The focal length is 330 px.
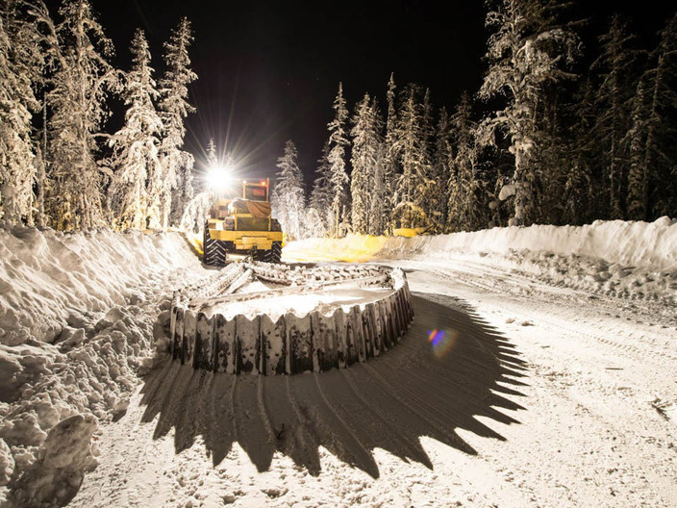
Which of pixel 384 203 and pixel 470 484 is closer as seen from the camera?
pixel 470 484

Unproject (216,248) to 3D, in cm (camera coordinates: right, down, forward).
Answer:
(-500, -21, 1308)

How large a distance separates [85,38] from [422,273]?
1887cm

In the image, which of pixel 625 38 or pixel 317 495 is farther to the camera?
pixel 625 38

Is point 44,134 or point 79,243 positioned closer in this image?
point 79,243

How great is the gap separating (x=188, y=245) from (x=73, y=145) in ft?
25.5

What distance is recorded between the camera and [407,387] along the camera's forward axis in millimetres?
3241

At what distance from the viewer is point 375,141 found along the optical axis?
112 ft

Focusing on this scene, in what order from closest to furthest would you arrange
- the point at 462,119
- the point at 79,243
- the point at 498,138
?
the point at 79,243 < the point at 498,138 < the point at 462,119

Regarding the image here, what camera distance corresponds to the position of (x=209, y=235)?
13.8m

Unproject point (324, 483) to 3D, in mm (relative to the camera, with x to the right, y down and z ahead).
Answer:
(-87, 1360, 1934)

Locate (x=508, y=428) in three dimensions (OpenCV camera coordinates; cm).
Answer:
(133, 137, 264)

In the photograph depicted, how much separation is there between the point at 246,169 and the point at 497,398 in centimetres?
7223

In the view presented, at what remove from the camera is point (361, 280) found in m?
8.04

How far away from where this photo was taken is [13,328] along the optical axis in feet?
9.60

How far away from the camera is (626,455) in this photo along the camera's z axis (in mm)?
2355

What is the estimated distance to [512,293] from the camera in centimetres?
817

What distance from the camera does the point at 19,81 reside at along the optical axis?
1579cm

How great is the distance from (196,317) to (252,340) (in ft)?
2.04

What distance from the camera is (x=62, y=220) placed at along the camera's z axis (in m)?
24.6

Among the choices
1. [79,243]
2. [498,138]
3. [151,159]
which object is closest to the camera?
[79,243]

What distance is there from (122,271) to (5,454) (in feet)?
16.1

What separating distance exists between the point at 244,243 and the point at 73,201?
11625 mm
